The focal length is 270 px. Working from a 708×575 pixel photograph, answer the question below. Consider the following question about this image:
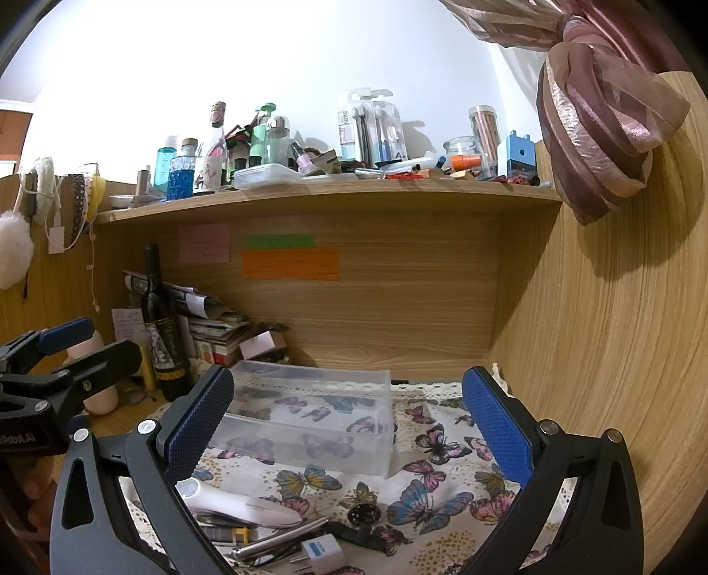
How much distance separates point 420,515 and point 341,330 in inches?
15.19

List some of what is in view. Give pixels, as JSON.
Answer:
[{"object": "wooden side panel", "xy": [619, 354]}]

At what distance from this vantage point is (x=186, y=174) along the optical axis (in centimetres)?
34.9

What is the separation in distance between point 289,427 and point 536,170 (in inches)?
19.02

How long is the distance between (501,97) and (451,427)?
26.55 inches

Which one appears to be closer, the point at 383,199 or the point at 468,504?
the point at 468,504

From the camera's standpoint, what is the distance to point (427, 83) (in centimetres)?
44.6

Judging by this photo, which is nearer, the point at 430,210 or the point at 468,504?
the point at 468,504

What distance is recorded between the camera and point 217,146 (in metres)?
0.34

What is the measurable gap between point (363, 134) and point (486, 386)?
47.6 centimetres

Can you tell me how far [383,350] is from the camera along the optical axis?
54.9cm

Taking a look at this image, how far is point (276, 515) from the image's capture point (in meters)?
0.20

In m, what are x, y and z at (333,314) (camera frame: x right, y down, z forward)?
(-0.027, 0.042, 0.548)

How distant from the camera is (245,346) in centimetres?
50.2

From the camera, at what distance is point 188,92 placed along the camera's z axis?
0.50 metres

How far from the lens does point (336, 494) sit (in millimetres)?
255

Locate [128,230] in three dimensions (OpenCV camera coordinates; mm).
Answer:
(-486, -139, 454)

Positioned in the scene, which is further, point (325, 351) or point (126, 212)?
point (325, 351)
